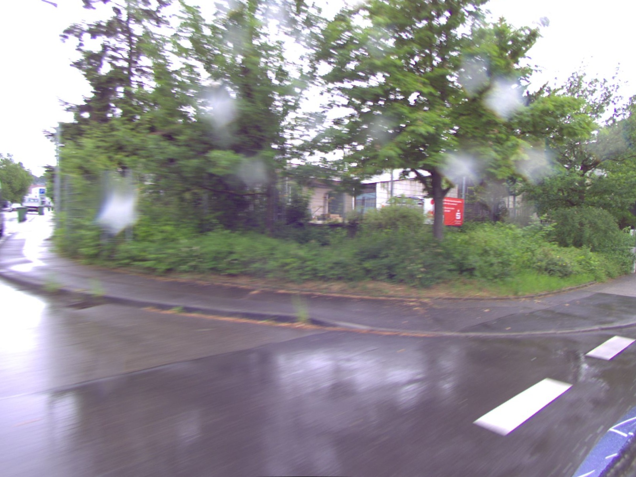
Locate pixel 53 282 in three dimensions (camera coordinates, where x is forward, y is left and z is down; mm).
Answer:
(6887, 4717, 759)

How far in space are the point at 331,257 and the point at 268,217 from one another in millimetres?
2853

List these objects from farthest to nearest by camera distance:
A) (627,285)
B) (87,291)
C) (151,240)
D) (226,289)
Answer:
1. (627,285)
2. (151,240)
3. (226,289)
4. (87,291)

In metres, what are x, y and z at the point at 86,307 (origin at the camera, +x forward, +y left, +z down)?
(6.27, 3.73, 1.07)

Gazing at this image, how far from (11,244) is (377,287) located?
41.8 ft

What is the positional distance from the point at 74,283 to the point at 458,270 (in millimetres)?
8138

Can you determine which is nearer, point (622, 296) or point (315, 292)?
point (315, 292)

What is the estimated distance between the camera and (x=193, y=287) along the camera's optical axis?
7.68 meters

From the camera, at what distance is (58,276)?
7.76 metres

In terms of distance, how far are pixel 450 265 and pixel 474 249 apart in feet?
3.29

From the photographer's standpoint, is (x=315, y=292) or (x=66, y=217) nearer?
(x=315, y=292)

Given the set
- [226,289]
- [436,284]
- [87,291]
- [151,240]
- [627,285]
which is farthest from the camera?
[627,285]

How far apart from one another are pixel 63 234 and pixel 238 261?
5.93 metres

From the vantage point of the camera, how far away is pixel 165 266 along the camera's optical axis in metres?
8.45

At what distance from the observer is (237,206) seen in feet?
37.1

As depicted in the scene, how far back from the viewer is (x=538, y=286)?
947 cm

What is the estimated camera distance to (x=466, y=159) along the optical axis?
26.8ft

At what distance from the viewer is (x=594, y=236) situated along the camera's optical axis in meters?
15.3

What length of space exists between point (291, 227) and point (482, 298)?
5.94 meters

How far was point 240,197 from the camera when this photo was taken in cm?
1117

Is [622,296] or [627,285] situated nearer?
[622,296]

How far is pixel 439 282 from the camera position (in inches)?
338

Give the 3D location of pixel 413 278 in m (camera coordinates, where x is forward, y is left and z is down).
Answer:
(8.40, -2.01, 0.80)
